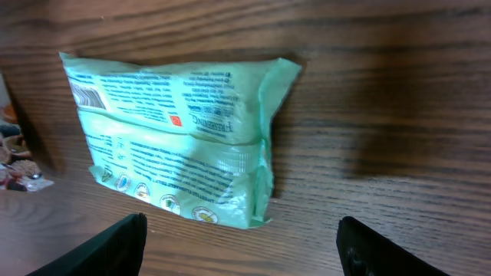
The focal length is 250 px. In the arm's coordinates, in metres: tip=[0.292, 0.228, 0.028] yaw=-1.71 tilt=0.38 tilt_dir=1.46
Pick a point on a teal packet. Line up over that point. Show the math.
Teal packet: at (176, 118)
Spot straight below the gripper: (254, 206)
Gap right in the image ≈ -0.036 m
Gap up in the image ≈ 0.034 m
Image right, in the arm's axes = (cos(yaw), sin(yaw)) = (cos(-1.71), sin(-1.71)) = (-0.139, -0.990)
Image up, in the arm's axes = (-sin(yaw), cos(yaw)) = (0.990, -0.139)
Move = gap right × image right + gap up × image up = -0.036 × (-0.139, -0.990) + 0.034 × (0.990, -0.139) = (0.039, 0.031) m
Target = tip + move = (0.292, 0.228) + (0.039, 0.031) = (0.331, 0.259) m
Length of the move = √(0.039² + 0.031²) = 0.050 m
Lined up before the move (within 0.02 m)? 0.050 ≥ 0.02, so no
